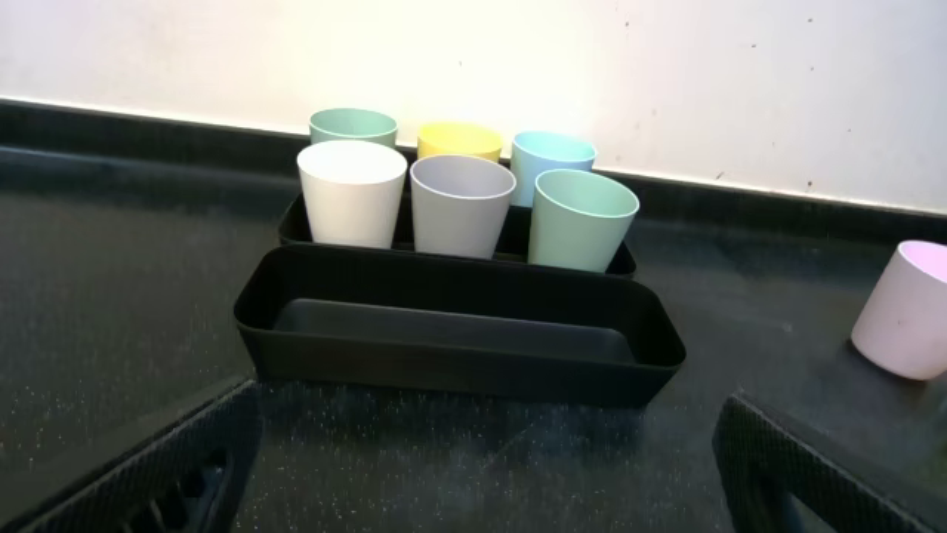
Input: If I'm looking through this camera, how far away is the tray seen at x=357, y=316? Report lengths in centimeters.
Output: Around 33.7 centimeters
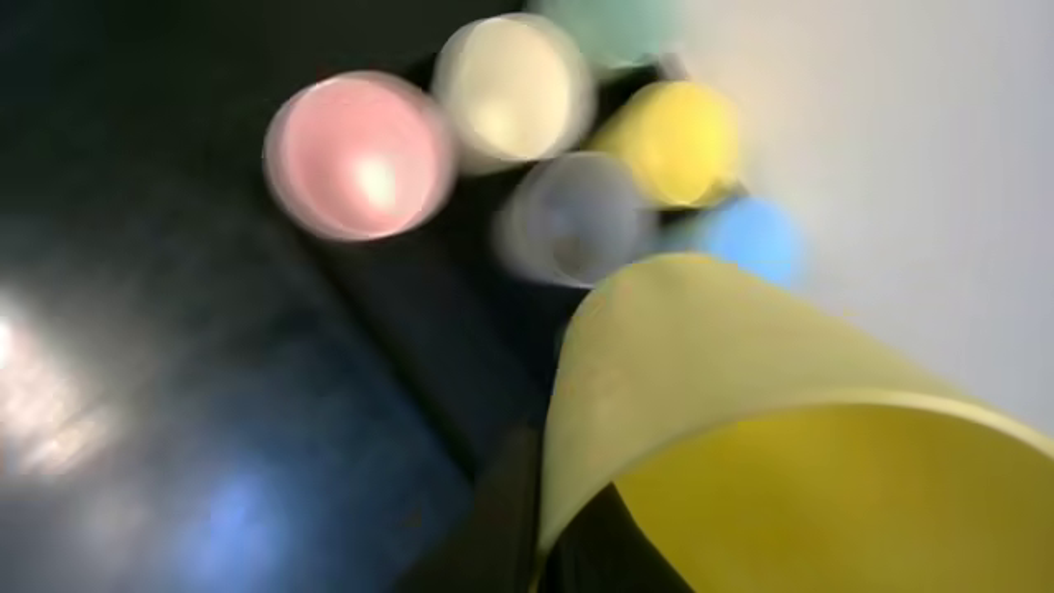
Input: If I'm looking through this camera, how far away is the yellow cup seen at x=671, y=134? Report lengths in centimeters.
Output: Around 33.0 centimeters
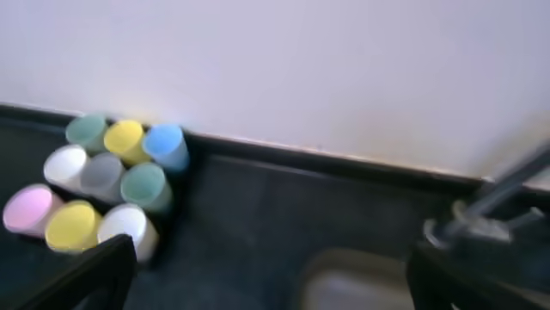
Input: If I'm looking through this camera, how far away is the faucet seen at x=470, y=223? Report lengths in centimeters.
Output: Around 41.4 centimeters
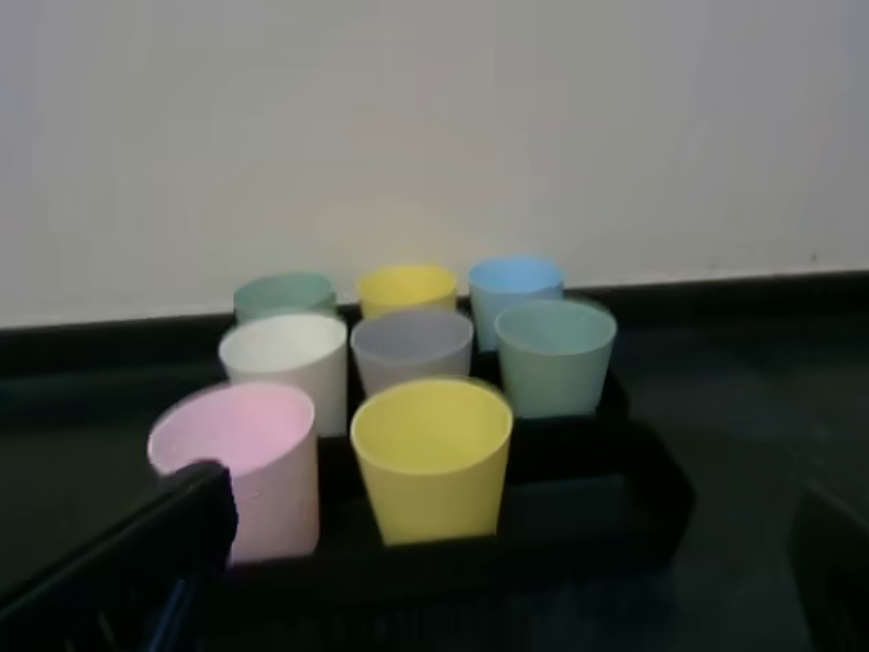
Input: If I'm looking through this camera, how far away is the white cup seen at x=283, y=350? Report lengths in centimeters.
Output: Around 38.3 centimeters
